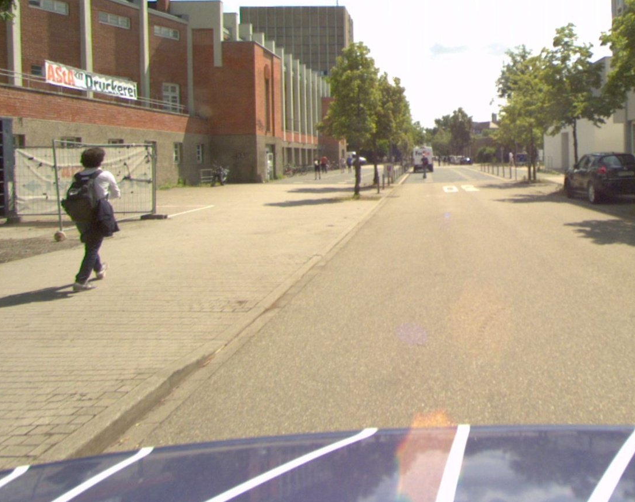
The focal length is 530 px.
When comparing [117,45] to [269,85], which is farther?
[269,85]

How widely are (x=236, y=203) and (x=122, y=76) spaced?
600 inches

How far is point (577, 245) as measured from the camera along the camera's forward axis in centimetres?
871

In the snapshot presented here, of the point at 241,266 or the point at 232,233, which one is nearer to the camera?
the point at 241,266

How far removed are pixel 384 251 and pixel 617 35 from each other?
314 inches

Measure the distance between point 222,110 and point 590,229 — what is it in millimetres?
28847

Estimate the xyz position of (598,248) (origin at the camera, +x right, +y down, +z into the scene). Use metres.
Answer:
(4.80, 0.05, 8.30)

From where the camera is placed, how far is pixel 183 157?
3253 centimetres

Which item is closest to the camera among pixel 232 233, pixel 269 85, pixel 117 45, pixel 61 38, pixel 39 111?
pixel 232 233

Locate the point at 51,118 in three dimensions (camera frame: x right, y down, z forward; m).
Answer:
(-9.18, -5.00, 22.12)

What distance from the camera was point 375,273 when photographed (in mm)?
7959

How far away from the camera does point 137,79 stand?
33.1 m

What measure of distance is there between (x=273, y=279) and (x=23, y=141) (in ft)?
53.4

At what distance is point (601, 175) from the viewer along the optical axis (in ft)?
45.9

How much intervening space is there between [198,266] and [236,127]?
27.3 metres

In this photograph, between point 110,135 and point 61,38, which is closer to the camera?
point 110,135

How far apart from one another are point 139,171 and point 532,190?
15.6 metres

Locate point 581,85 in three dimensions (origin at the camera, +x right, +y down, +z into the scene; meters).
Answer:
(9.79, -6.00, 17.42)

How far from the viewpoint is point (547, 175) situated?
31544 mm

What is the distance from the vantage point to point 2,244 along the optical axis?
13535 mm

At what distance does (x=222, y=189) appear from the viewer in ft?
98.6

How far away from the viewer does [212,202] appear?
21.9 m

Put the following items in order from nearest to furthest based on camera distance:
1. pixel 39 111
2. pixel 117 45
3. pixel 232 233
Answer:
1. pixel 232 233
2. pixel 39 111
3. pixel 117 45
